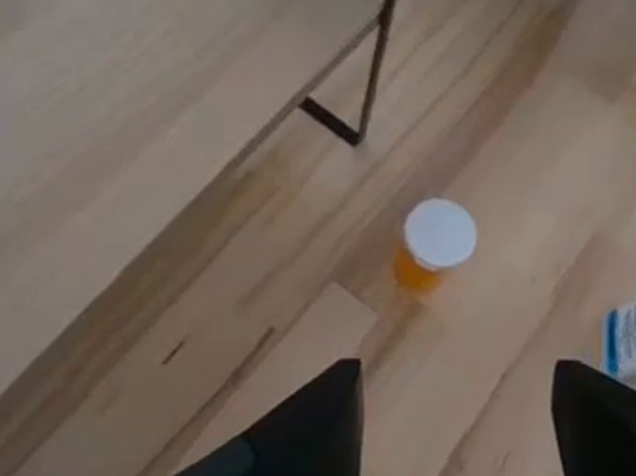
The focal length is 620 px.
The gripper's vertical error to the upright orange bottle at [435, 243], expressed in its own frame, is 0.048 meters down.
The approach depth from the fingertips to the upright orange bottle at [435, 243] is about 0.265 meters.
